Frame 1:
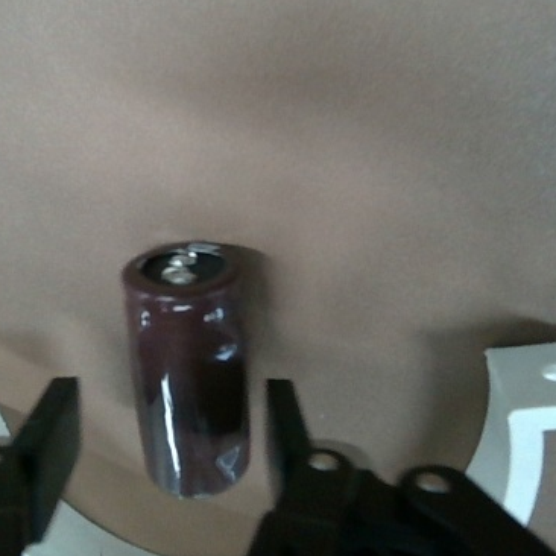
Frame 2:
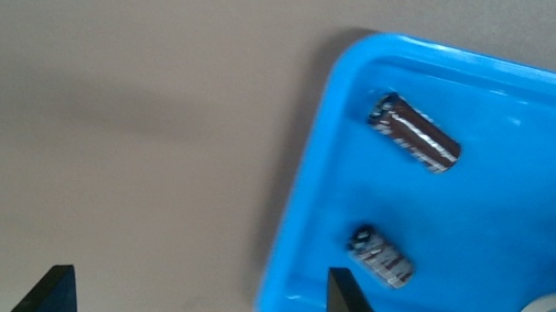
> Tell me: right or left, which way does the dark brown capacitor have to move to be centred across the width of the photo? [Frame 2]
Left
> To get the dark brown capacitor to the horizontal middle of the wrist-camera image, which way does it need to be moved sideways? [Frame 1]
Right
